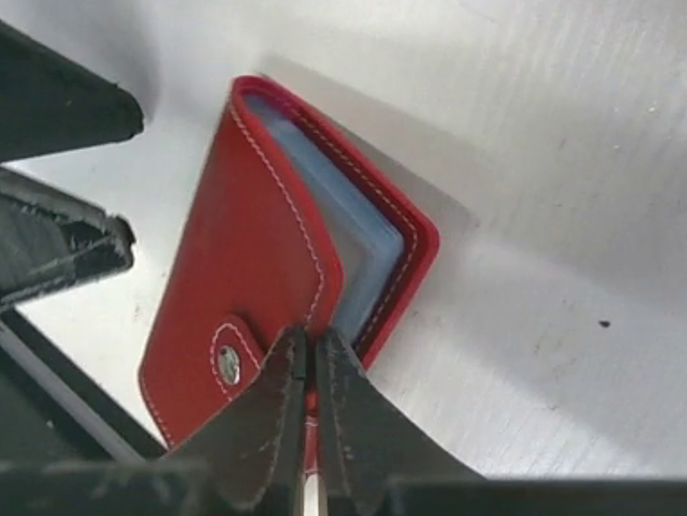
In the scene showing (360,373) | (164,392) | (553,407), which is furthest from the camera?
(164,392)

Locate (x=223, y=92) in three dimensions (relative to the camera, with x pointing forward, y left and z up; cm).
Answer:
(19.8, 3.4, 4.7)

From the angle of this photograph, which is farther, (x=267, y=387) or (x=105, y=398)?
(x=105, y=398)

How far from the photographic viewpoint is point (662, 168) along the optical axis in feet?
0.451

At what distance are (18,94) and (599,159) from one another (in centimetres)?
16.0

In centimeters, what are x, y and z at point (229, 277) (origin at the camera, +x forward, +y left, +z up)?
(17.1, 2.8, -0.5)

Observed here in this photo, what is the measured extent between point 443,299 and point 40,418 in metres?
0.205

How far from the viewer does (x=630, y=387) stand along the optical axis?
0.150 metres

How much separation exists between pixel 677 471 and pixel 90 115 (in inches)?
7.11

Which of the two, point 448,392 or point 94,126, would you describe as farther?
point 94,126

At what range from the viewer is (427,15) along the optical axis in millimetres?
158

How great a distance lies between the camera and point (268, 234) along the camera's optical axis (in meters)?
0.155

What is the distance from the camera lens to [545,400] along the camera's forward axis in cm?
16.2

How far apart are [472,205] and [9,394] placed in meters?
0.239

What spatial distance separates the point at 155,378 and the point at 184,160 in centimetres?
6.7

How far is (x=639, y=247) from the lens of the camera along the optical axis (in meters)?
0.143

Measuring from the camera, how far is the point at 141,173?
226mm

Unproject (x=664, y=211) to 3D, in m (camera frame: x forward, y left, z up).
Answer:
(0.139, -0.063, 0.009)

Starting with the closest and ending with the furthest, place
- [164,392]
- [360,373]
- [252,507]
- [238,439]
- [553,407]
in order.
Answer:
[252,507] < [238,439] < [360,373] < [553,407] < [164,392]

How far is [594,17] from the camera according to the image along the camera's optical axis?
0.455 feet

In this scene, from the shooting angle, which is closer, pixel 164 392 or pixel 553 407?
pixel 553 407

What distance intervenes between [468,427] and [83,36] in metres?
0.173

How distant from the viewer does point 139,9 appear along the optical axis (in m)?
0.211
